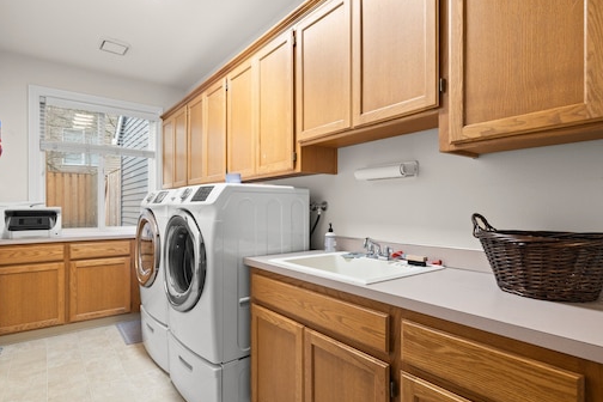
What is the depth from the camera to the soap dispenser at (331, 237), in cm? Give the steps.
Opposite edges: (330, 222), (330, 252)
Real size parallel to the image plane ≈ 18.5 cm
Apparent size = 252 - 222 = 30 px
Focal length ≈ 340 px
Depth = focal length · real size / apparent size = 340 · 18.5 / 30 = 209.7 cm
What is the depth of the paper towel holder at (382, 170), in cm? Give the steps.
Opposite edges: (354, 176), (419, 167)
Real size parallel to the image plane ≈ 34.2 cm
Apparent size = √((419 - 354)² + (176 - 167)²) = 66 px
Depth = focal length · real size / apparent size = 340 · 34.2 / 66 = 176.2 cm
